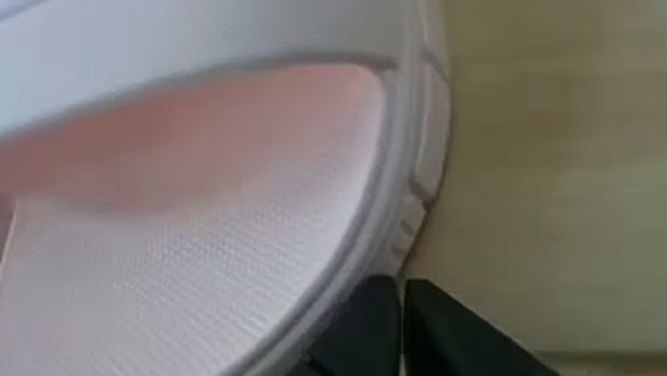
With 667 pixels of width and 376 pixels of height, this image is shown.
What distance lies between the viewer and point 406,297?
9.9cm

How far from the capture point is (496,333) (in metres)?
0.082

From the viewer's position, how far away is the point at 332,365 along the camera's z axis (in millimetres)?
73

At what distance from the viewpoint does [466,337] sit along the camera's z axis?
81 millimetres

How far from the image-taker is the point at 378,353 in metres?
0.077

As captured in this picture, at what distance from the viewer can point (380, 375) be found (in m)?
0.071

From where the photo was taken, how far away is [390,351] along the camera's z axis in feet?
0.256

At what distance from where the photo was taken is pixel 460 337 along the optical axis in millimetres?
81

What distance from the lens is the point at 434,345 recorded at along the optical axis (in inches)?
3.18
